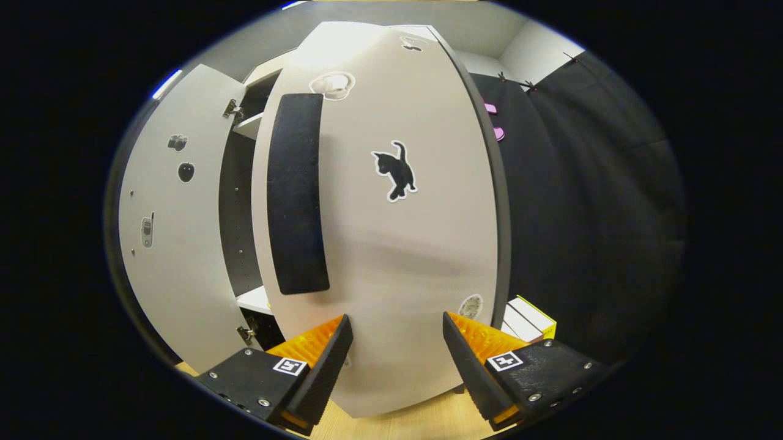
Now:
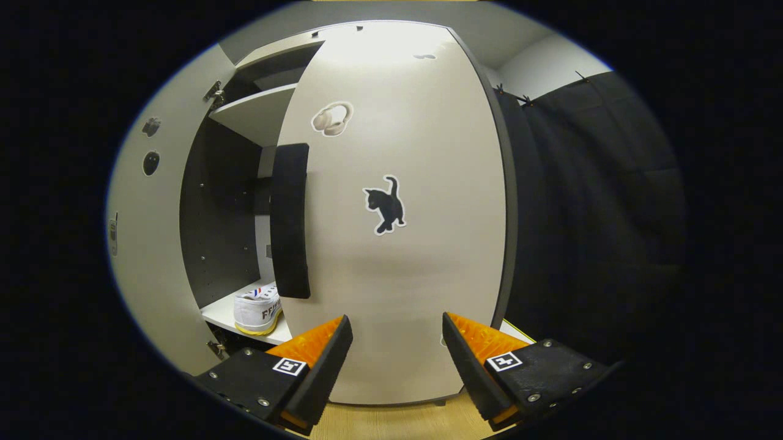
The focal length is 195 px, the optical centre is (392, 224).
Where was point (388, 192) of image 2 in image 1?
[397, 156]
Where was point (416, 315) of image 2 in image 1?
[442, 293]
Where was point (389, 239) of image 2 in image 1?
[404, 205]
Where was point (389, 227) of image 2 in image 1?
[401, 193]
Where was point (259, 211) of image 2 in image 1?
hidden
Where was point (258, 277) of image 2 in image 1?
hidden
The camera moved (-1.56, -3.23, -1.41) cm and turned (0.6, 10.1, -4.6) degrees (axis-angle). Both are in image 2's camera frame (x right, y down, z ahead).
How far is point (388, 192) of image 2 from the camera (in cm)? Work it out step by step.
In image 1: (397, 156)
Lens distortion: too large to triangulate
Depth by eye ≈ 17.7 cm
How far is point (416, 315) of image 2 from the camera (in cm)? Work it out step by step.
In image 1: (442, 293)
Lens distortion: too large to triangulate
Depth by eye ≈ 18.5 cm
